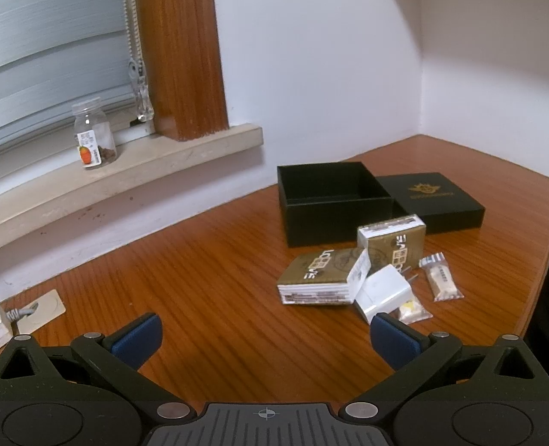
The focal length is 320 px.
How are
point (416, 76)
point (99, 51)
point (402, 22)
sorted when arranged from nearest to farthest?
point (99, 51)
point (402, 22)
point (416, 76)

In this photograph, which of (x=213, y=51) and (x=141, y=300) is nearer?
(x=141, y=300)

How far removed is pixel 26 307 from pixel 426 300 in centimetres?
45.9

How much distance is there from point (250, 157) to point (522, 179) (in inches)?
22.54

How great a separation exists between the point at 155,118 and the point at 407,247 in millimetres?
394

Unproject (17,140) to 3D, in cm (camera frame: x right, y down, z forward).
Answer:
(-33.6, -11.4, 31.2)

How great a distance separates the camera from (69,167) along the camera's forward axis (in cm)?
36.5

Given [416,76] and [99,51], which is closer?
[99,51]

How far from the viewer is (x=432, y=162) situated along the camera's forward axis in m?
0.61

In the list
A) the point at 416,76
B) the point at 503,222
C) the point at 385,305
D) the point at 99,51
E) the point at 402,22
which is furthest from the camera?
the point at 416,76

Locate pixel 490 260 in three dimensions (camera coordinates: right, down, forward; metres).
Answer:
(0.265, 0.043, 0.326)

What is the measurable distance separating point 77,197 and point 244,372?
26.0 centimetres

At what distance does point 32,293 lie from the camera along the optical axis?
0.32 m

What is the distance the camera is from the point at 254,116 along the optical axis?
1.543 feet

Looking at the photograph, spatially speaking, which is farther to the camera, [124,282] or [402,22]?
[402,22]

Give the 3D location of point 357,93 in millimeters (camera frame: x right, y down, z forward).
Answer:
(166, -261, 593)

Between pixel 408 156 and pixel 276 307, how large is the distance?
0.49 meters

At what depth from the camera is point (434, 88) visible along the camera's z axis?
714 mm

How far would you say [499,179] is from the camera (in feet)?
1.75

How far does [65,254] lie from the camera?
1.172 ft

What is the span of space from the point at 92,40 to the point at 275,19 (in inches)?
10.63

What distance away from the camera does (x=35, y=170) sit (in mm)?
350

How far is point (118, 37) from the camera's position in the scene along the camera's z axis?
1.152ft
